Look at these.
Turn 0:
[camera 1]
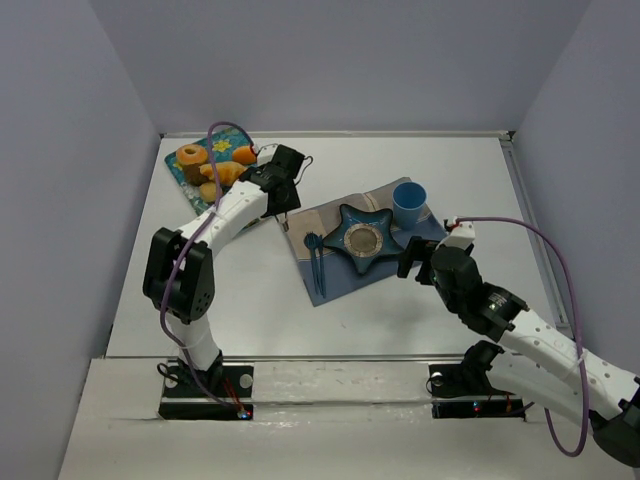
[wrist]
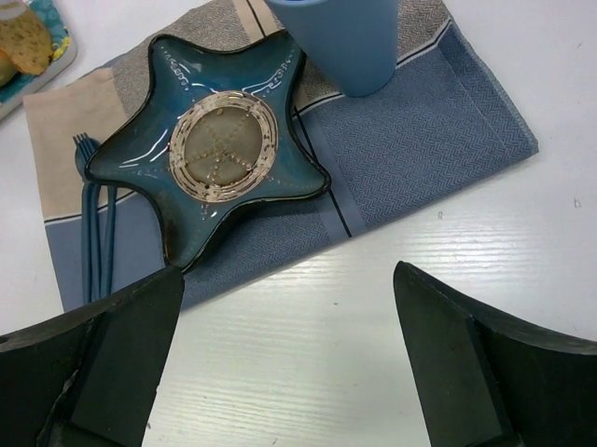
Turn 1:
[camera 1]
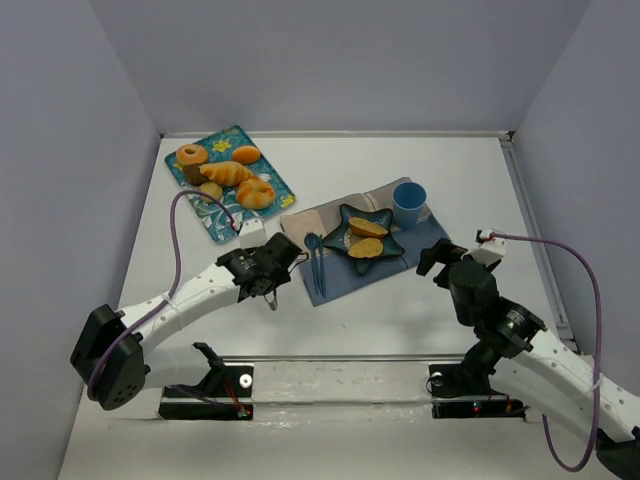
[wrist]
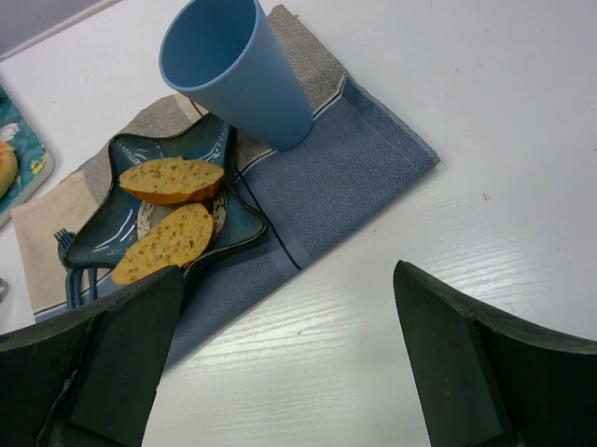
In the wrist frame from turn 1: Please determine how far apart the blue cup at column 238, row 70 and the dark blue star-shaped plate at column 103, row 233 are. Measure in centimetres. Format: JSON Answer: {"value_cm": 23.1}
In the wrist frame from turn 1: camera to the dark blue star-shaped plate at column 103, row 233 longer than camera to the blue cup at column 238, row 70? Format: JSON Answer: {"value": true}
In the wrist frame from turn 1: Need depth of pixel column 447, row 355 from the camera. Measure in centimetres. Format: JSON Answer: {"value_cm": 9.2}
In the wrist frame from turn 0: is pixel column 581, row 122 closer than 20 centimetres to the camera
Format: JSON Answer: {"value": false}
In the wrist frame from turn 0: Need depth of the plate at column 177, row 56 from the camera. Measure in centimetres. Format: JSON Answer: {"value_cm": 32.9}
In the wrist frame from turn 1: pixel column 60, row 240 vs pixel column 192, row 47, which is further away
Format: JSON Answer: {"value": "pixel column 60, row 240"}
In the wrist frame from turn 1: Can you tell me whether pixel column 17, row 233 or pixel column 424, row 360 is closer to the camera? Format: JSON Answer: {"value": "pixel column 424, row 360"}
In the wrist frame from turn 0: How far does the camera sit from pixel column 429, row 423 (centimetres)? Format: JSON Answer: {"value_cm": 10.8}
